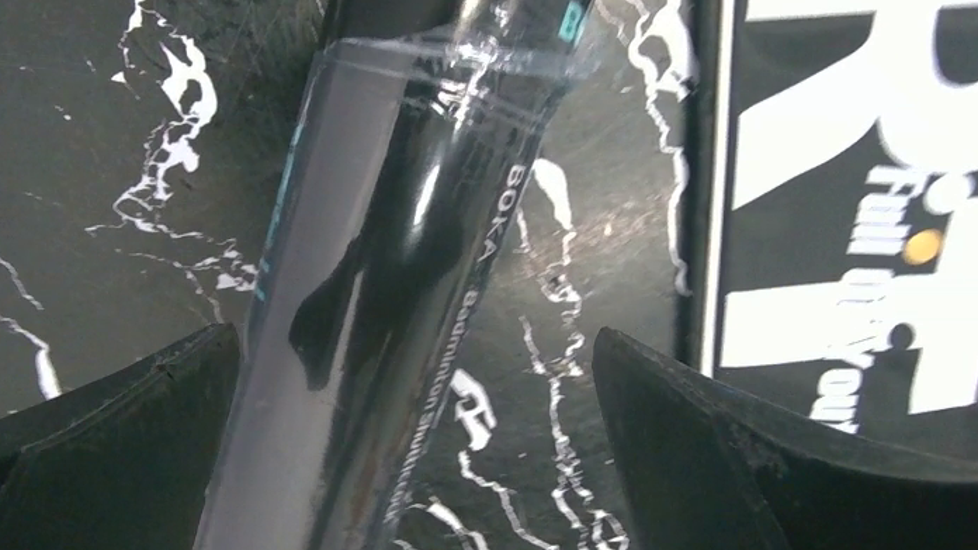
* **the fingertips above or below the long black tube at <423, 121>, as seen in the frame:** Below.
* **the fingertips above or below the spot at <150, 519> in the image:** Above.
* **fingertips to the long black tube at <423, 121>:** 52 mm.
